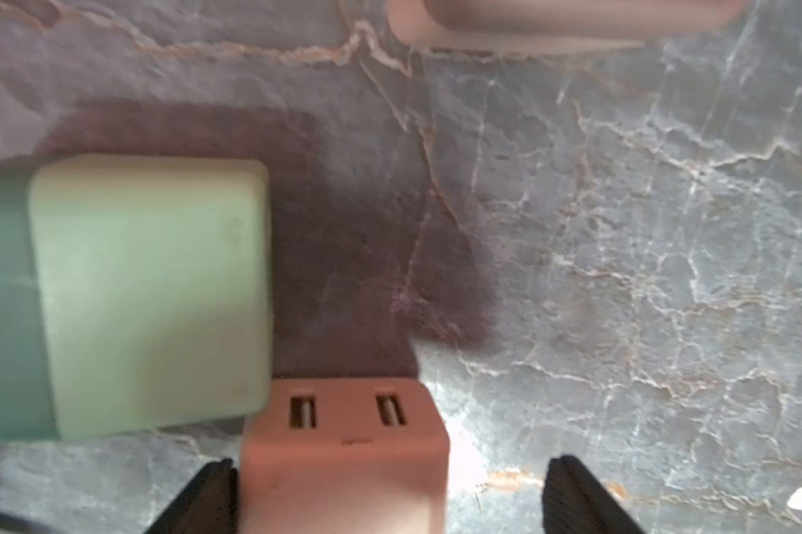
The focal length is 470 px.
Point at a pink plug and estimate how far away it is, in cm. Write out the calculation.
Position in the image: (340, 510)
Edges: (238, 504), (445, 512)
Size in the image = √((445 − 238)² + (512 − 504)²) = 207 px
Real size ≈ 3.8 cm
Depth = focal length × real size ÷ size in the image = 470 × 3.8 ÷ 207 = 8.6 cm
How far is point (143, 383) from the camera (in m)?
0.075
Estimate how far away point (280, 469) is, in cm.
8.3
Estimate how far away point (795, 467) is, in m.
0.143
